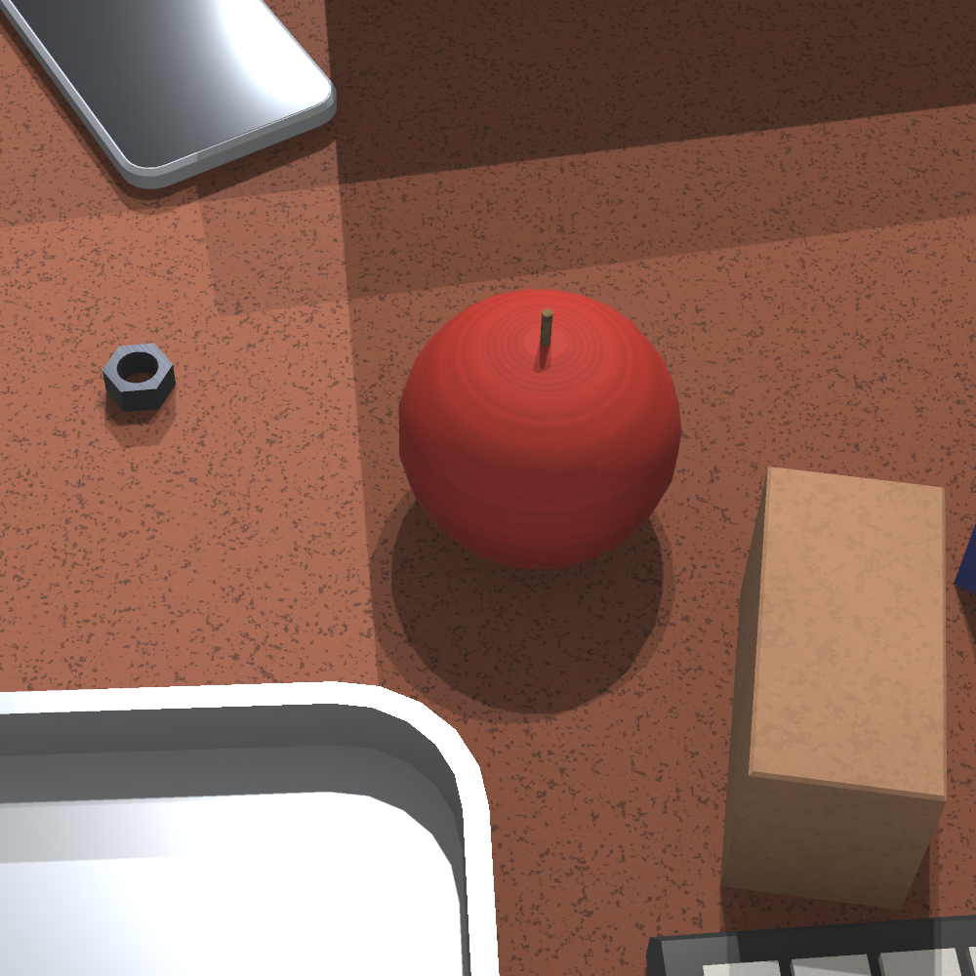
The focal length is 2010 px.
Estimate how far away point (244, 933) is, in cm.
43.9
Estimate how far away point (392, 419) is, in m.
0.532
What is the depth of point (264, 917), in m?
0.441
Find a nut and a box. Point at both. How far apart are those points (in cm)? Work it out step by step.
Nut: pixel (135, 364), depth ≈ 53.7 cm
Box: pixel (838, 690), depth ≈ 42.3 cm
Gap in the image plane ≈ 18.4 cm
Depth gap = 53.7 − 42.3 = 11.4 cm
Distance = √(gap in the image plane² + depth gap²) = √(18.4² + 11.4²) = 21.6 cm
